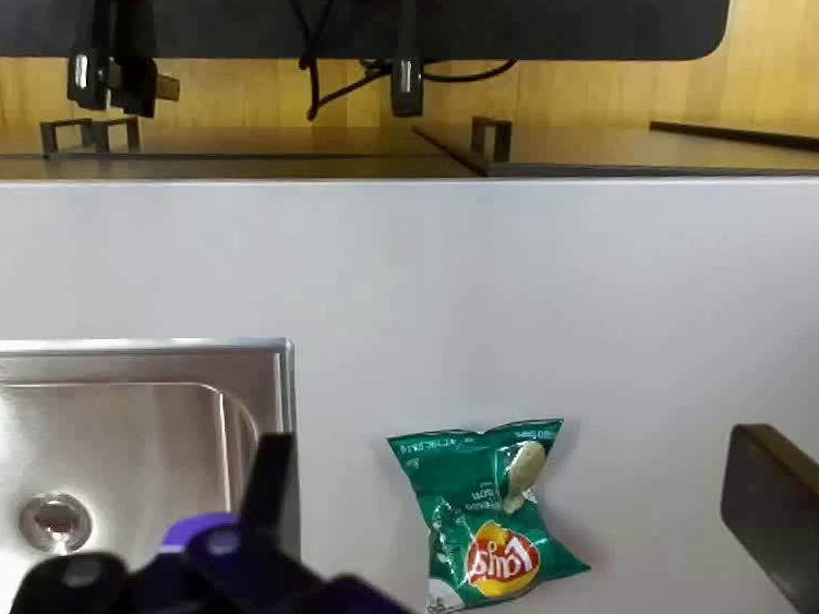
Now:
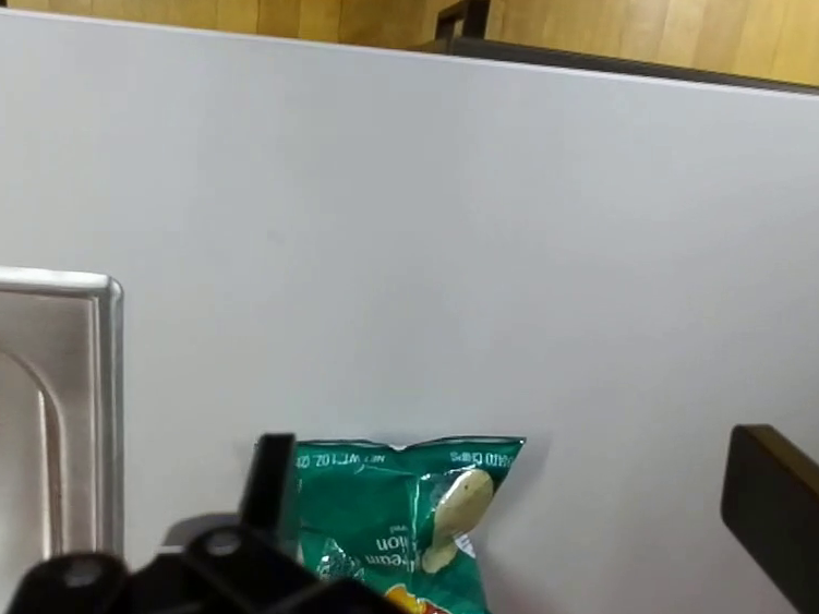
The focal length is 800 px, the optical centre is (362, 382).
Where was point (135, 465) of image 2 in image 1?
[303, 461]
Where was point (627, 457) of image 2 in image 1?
[636, 426]
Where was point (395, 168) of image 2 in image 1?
[461, 252]
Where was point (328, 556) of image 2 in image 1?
[439, 509]
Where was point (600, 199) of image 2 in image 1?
[597, 257]
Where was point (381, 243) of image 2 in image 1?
[456, 300]
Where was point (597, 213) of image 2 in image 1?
[596, 266]
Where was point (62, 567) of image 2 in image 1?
on the gripper
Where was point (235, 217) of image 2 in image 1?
[361, 293]
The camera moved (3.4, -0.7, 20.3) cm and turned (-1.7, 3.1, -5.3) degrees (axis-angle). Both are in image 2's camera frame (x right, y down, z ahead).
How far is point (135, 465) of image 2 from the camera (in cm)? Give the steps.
Match in image 1: (303, 461)
Lens distortion: small
With the camera's turn undone = (303, 461) rotated by (1.7, -3.1, 5.3) degrees = (254, 430)
Parallax in x = 254 − 135 = 119 px
Pixels from centre = 254 − 362 = -108 px
Depth = (focal length × move right − pixels from centre × move ahead) / parallax = (800 × 3.4 − (-108) × 20.3) / 119 = (2720 − (-2192.4)) / 119 = 4912.4 / 119 = 41.3 cm
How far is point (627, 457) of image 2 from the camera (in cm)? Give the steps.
Match in image 1: (636, 426)
Lens distortion: small
With the camera's turn undone = (636, 426) rotated by (1.7, -3.1, 5.3) degrees = (584, 424)
Parallax in x = 584 − 627 = -43 px
Pixels from centre = 584 − 362 = 222 px
Depth = (focal length × move right − pixels from centre × move ahead) / parallax = (800 × 3.4 − 222 × 20.3) / (-43) = (2720 − 4506.6) / (-43) = -1786.6 / (-43) = 41.5 cm
